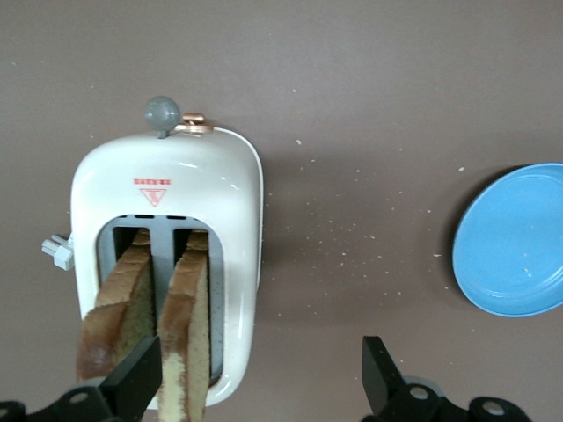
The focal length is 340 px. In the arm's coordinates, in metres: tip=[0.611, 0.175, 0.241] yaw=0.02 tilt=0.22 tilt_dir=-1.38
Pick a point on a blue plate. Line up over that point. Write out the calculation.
Blue plate: pixel (508, 236)
Where the gripper would land: (267, 204)
Offset right in the picture ≈ 0.301 m
Offset up in the picture ≈ -0.050 m
Picture right, in the arm's axes = (cos(yaw), sin(yaw)) = (cos(0.02), sin(0.02)) = (1.000, 0.020)
Picture up, in the arm's axes = (-sin(yaw), cos(yaw)) = (-0.020, 1.000)
Move = offset right · picture right + offset up · picture up = 0.301 · (1.000, 0.020) + (-0.050) · (-0.020, 1.000) = (0.302, -0.044) m
Goal = tip + move = (0.611, 0.175) + (0.302, -0.044) = (0.913, 0.131) m
Length of the move = √(0.302² + (-0.044)²) = 0.305 m
Lined up before the move (within 0.02 m)? 0.305 ≥ 0.02, so no
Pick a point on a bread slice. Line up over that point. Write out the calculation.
Bread slice: pixel (185, 318)
Where the gripper would land: (267, 204)
Offset right in the picture ≈ -0.044 m
Offset up in the picture ≈ -0.004 m
Picture right, in the arm's axes = (cos(yaw), sin(yaw)) = (cos(0.02), sin(0.02)) = (1.000, 0.020)
Picture up, in the arm's axes = (-sin(yaw), cos(yaw)) = (-0.020, 1.000)
Move = offset right · picture right + offset up · picture up = -0.044 · (1.000, 0.020) + (-0.004) · (-0.020, 1.000) = (-0.044, -0.005) m
Goal = tip + move = (0.611, 0.175) + (-0.044, -0.005) = (0.567, 0.170) m
Length of the move = √((-0.044)² + (-0.005)²) = 0.044 m
Lined up before the move (within 0.02 m)? 0.044 ≥ 0.02, so no
